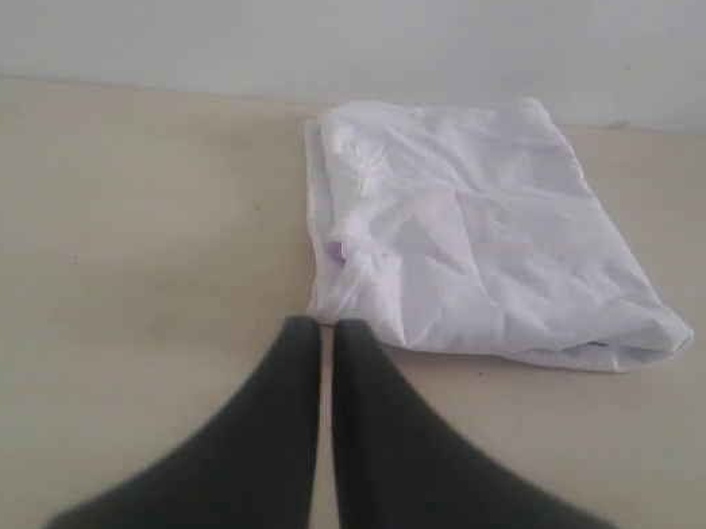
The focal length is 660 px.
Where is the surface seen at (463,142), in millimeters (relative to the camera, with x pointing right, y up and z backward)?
(98, 108, -586)

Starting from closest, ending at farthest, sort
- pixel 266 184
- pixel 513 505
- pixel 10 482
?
pixel 513 505 < pixel 10 482 < pixel 266 184

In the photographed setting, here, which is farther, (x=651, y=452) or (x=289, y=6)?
(x=289, y=6)

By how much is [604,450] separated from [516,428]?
46mm

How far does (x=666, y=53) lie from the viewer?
665mm

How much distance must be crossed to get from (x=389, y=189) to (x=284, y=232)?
87 millimetres

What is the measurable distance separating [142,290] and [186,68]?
1.045ft

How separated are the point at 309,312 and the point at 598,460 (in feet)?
0.56

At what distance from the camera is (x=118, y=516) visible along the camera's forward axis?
6.6 cm

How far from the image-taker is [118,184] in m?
0.51

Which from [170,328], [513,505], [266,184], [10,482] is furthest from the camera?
[266,184]

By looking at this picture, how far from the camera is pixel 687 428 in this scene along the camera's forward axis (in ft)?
1.26

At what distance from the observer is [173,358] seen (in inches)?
14.64

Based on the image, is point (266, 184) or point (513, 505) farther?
point (266, 184)

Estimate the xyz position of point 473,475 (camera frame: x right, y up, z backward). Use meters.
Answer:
(0.013, -0.023, -0.075)

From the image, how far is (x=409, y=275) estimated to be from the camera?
1.378ft

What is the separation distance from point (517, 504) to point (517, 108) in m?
0.61

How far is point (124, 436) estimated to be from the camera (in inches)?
12.93

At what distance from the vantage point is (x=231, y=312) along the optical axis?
0.41 meters

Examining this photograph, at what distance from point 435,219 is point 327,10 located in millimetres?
267

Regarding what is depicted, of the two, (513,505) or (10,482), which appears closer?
(513,505)

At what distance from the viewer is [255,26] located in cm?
62.2

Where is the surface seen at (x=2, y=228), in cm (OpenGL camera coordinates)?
(-23.7, 2.4, -44.7)
